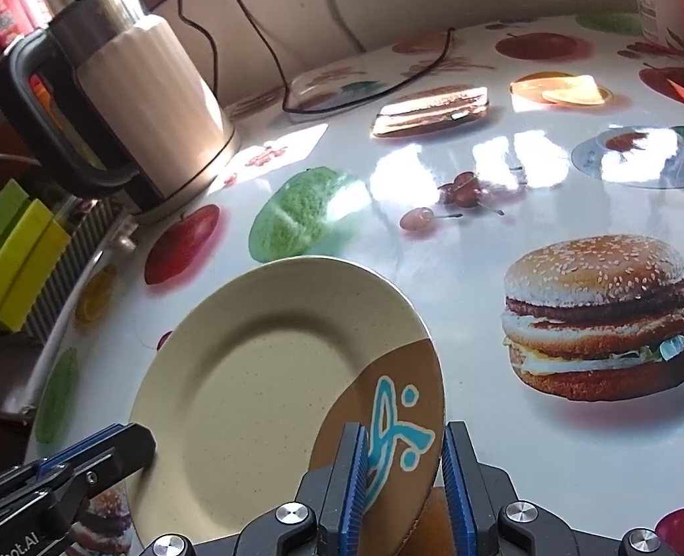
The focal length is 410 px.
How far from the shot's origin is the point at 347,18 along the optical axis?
46.4cm

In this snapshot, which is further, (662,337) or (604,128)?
(604,128)

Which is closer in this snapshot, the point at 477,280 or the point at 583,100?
the point at 477,280

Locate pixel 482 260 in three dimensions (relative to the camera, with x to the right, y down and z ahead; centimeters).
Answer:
(6.6, -0.9, 18.6)

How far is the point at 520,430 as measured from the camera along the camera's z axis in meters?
0.130

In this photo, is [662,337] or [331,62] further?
[331,62]

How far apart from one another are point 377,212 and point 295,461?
5.99 inches

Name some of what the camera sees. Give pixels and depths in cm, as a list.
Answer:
- plate (268, 396): 15.5 cm

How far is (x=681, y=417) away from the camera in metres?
0.103

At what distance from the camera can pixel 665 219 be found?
15.5 centimetres

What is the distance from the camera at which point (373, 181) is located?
26.0 cm

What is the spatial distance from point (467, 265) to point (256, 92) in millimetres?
463

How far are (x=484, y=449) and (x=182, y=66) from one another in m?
0.392

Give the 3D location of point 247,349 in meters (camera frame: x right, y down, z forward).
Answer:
(-0.042, 0.030, 0.174)

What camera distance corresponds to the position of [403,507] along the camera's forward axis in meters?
0.100

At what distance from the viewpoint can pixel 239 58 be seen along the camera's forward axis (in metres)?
0.509

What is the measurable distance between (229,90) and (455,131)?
405mm

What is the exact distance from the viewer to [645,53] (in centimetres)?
26.1
